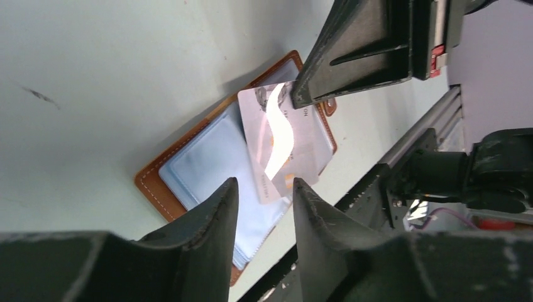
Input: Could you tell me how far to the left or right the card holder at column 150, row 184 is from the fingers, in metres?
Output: 0.063 to the left
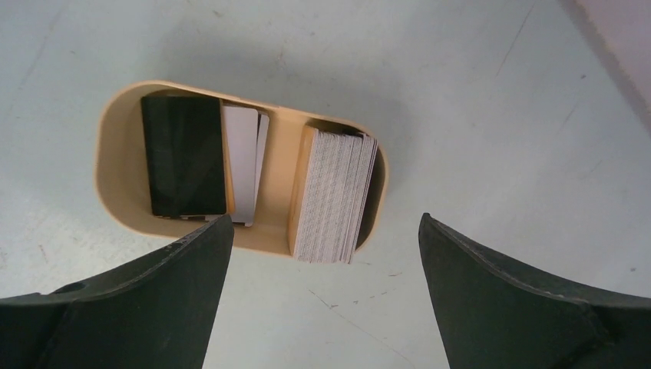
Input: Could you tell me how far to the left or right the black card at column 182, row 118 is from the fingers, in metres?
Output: 0.098 to the left
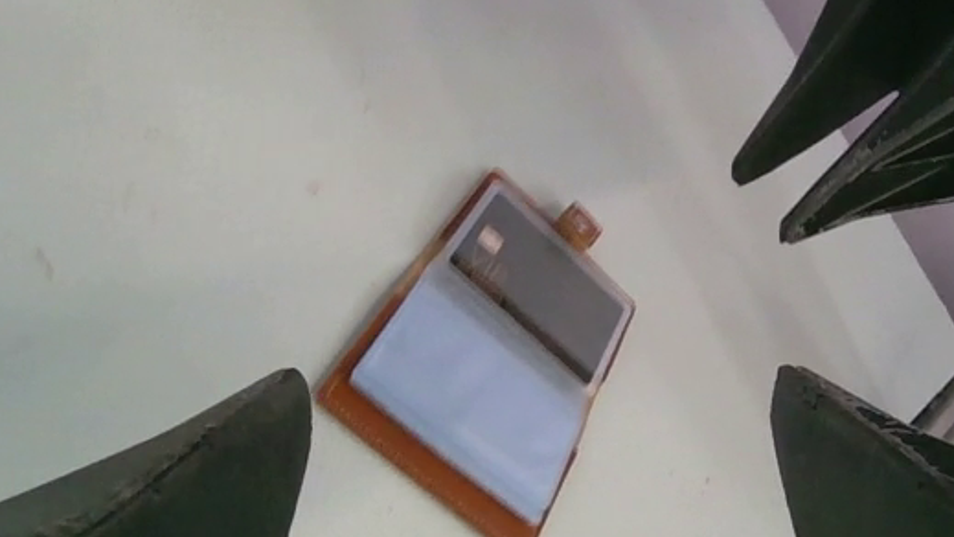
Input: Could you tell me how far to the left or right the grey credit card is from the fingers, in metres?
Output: 0.014 to the left
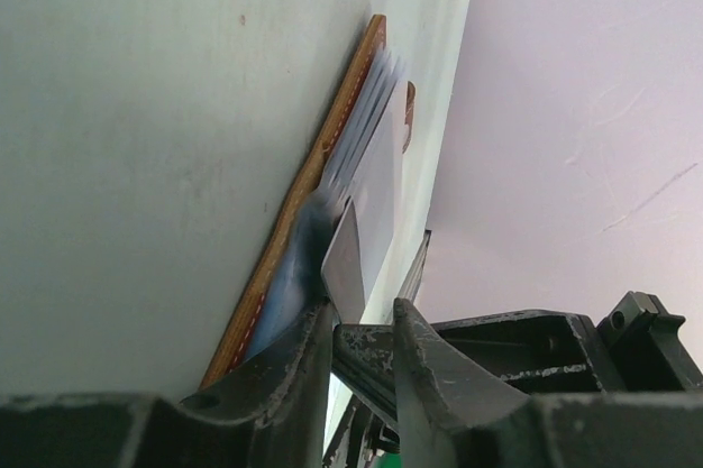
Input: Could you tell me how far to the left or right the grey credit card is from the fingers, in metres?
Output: 0.006 to the left
